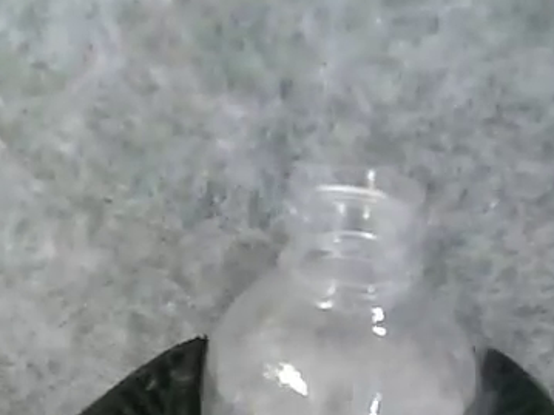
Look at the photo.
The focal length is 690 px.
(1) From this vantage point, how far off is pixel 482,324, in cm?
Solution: 12.3 cm
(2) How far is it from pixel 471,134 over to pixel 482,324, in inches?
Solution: 1.4 in
